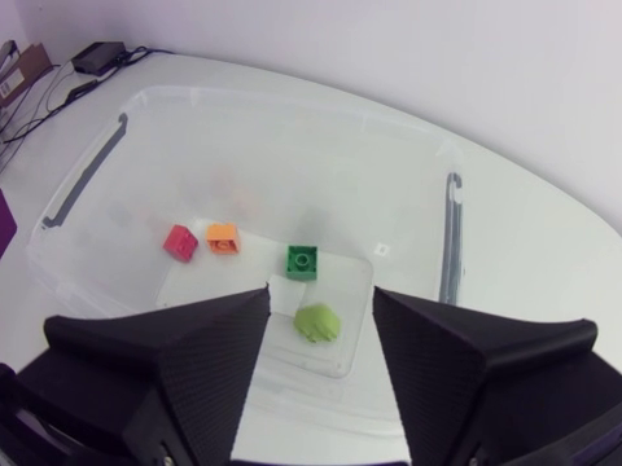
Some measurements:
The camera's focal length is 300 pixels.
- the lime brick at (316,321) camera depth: 26 cm
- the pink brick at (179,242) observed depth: 30 cm
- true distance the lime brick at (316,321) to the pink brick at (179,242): 17 cm
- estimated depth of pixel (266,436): 24 cm
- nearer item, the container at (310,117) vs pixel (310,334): the container at (310,117)
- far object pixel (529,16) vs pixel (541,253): pixel (541,253)
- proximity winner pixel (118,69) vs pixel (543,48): pixel (543,48)
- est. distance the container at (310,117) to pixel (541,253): 37 cm
